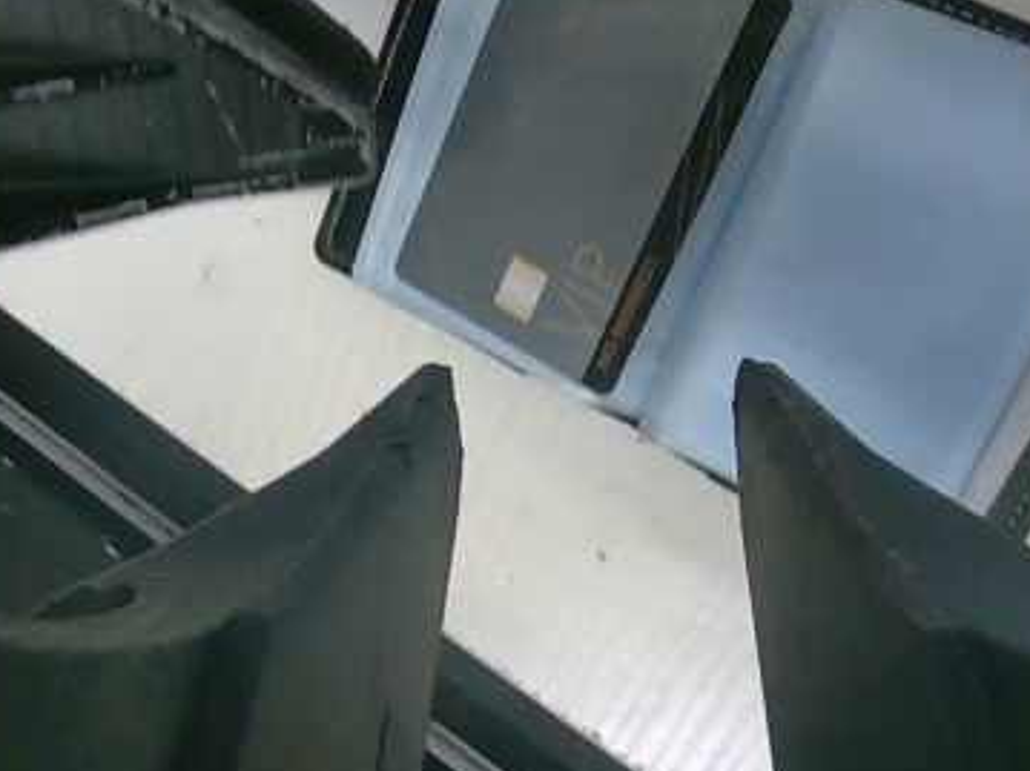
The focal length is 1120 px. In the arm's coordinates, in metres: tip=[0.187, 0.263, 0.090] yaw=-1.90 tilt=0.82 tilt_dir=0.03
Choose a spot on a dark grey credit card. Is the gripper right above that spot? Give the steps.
Dark grey credit card: pixel (626, 47)
Where the gripper would land: (725, 306)
Error right in the image ≈ -0.020 m
Error up in the image ≈ 0.048 m
Image right, in the arm's axes = (cos(yaw), sin(yaw)) = (cos(-1.90), sin(-1.90)) = (-0.323, -0.946)
Image up, in the arm's axes = (-sin(yaw), cos(yaw)) = (0.946, -0.323)
Move = error right × image right + error up × image up = -0.020 × (-0.323, -0.946) + 0.048 × (0.946, -0.323) = (0.052, 0.003) m
Goal = tip + move = (0.187, 0.263) + (0.052, 0.003) = (0.239, 0.266) m
Distance to move = √(0.052² + 0.003²) = 0.052 m
Lined up (within 0.02 m)? 0.052 ≥ 0.02, so no
